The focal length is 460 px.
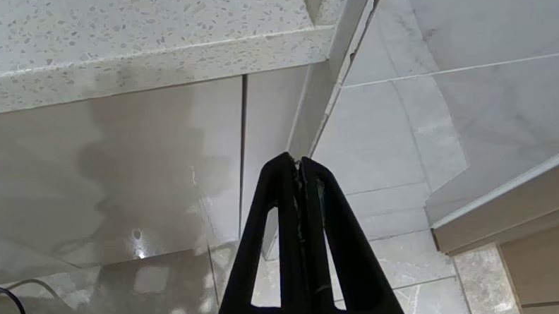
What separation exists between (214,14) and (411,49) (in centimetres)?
12.8

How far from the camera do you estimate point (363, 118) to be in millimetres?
395

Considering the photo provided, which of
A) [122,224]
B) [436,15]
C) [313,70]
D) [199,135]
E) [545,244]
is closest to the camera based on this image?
[436,15]

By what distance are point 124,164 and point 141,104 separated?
0.133 m

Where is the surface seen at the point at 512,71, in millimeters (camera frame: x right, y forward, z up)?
(183, 375, 67)

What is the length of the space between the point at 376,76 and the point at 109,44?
178mm

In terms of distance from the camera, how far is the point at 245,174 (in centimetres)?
57.0

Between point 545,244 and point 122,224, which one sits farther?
point 545,244

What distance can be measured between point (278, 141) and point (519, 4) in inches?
10.30

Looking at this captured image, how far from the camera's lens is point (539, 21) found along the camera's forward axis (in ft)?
1.013

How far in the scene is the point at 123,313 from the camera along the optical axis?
93.5 cm

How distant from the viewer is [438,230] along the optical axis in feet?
3.242

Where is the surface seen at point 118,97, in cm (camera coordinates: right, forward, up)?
(-12.0, 33.9, 4.5)

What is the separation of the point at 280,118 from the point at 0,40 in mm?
240

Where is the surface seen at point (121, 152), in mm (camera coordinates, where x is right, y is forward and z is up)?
(-155, 441, 5)

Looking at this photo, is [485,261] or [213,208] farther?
[485,261]

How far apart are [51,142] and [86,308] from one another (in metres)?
0.674

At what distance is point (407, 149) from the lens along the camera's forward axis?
506mm

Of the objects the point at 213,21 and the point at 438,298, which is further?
the point at 438,298

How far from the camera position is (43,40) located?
10.64 inches

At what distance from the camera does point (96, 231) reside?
0.685m

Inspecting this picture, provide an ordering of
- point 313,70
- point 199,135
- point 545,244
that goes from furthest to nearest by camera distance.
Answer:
point 545,244 → point 199,135 → point 313,70

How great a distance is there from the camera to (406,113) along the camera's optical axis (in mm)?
408
